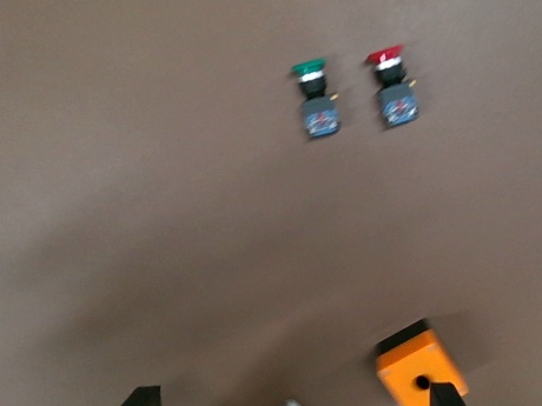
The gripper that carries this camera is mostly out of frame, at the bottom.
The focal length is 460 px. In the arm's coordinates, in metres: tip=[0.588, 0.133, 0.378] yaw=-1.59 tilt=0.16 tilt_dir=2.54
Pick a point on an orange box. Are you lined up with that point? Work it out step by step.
Orange box: at (414, 360)
Spot straight below the gripper: (343, 196)
Error right in the image ≈ 0.083 m
Error up in the image ≈ -0.180 m
Image right, in the arm's axes = (cos(yaw), sin(yaw)) = (cos(-1.59), sin(-1.59)) = (-0.019, -1.000)
Image up, in the arm's axes = (-sin(yaw), cos(yaw)) = (1.000, -0.019)
Move = error right · image right + error up · image up = 0.083 · (-0.019, -1.000) + (-0.180) · (1.000, -0.019) = (-0.182, -0.080) m
New position = tip + move = (0.588, 0.133) + (-0.182, -0.080) = (0.406, 0.053) m
Length of the move = √((-0.182)² + (-0.080)²) = 0.199 m
Lined up (within 0.02 m)? 0.199 ≥ 0.02, so no
